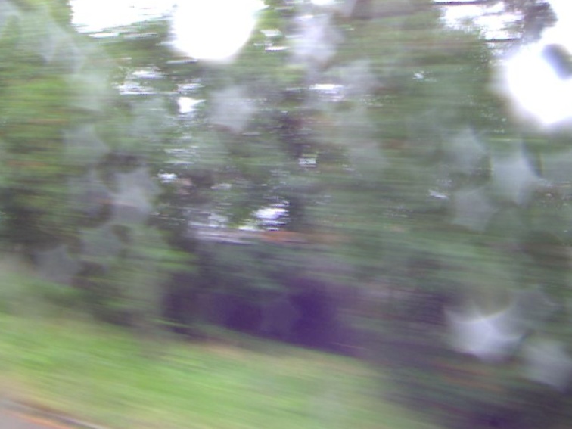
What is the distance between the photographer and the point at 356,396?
264 inches

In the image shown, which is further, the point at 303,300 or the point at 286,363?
the point at 303,300

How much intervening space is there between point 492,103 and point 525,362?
2.54m

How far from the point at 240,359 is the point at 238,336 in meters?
3.35

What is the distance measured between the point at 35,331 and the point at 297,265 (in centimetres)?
349

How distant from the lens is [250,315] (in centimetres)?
1235

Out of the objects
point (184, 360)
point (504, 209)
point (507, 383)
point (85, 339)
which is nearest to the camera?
point (507, 383)

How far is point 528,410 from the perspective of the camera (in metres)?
6.26

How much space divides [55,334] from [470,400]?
4668mm

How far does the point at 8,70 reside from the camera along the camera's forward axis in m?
9.30

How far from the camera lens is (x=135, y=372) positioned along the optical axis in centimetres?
681

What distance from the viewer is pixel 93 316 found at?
9898mm

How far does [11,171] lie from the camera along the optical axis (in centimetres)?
812

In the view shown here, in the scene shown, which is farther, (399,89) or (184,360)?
(184,360)

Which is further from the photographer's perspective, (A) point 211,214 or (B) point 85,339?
(A) point 211,214

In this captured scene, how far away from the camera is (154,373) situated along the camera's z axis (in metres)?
6.64

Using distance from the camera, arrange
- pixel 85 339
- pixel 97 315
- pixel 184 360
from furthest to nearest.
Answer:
pixel 97 315, pixel 85 339, pixel 184 360

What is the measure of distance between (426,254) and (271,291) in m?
4.88

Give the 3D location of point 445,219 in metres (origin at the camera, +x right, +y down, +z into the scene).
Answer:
(1.23, 0.04, 5.76)

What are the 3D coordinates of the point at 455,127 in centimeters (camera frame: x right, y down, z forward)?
(115, -56, 506)

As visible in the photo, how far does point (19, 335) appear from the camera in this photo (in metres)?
7.86

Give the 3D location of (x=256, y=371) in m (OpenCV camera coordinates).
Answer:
(-0.29, 1.54, 7.51)

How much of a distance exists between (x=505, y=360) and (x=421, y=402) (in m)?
1.55
